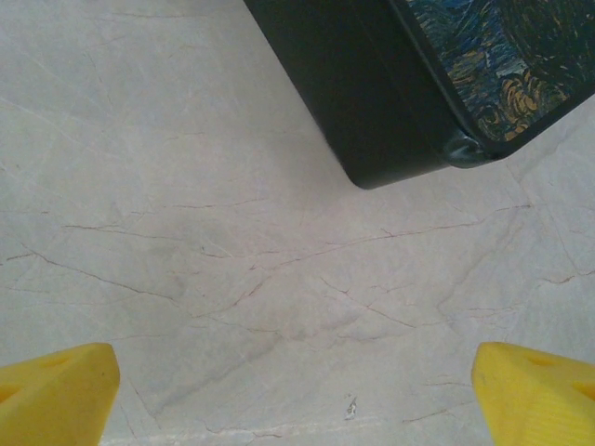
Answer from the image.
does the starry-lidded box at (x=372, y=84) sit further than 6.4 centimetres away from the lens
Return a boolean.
True

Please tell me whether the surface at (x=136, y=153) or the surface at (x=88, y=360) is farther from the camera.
The surface at (x=136, y=153)

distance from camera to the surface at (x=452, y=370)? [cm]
20 centimetres

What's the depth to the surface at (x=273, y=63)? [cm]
18 centimetres

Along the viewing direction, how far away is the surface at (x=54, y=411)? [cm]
7 centimetres

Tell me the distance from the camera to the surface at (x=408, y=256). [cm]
20 centimetres

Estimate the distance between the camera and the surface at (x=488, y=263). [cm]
21 centimetres

